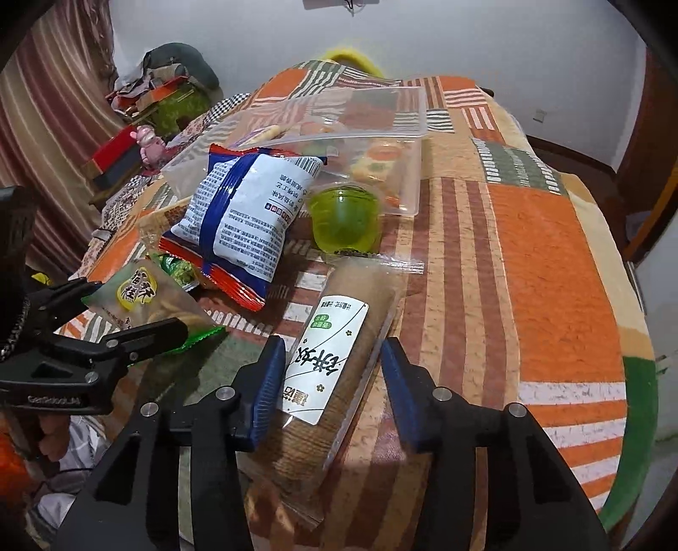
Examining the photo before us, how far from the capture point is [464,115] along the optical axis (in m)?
0.42

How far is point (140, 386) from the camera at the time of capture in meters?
0.14

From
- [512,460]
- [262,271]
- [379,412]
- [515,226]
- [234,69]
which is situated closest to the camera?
[512,460]

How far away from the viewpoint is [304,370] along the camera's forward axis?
97 millimetres

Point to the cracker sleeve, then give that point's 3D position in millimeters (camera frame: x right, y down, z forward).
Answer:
[331,364], at (0, 32, 97)

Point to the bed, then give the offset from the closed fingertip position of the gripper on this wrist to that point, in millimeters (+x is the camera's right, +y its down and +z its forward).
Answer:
[546, 271], offset (153, -44, 11)

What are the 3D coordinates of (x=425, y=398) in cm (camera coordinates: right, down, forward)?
(2.8, 3.5, 7.0)

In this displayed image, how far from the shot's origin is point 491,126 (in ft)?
1.25

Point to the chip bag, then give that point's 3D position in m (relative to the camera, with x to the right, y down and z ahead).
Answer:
(245, 221), at (-0.048, -0.034, 0.141)

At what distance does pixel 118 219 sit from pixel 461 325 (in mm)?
970

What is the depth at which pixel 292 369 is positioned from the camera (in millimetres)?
101

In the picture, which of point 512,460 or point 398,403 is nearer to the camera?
point 512,460

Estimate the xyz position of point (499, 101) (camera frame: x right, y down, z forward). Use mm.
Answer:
(1036, -1107, 1070)

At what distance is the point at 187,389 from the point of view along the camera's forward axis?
140 mm

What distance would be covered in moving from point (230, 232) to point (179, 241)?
0.147ft

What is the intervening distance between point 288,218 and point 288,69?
2.812ft

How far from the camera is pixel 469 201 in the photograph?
194 mm

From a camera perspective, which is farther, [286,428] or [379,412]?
[379,412]

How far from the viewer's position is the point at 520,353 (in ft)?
0.36

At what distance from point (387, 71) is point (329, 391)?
1.67 metres
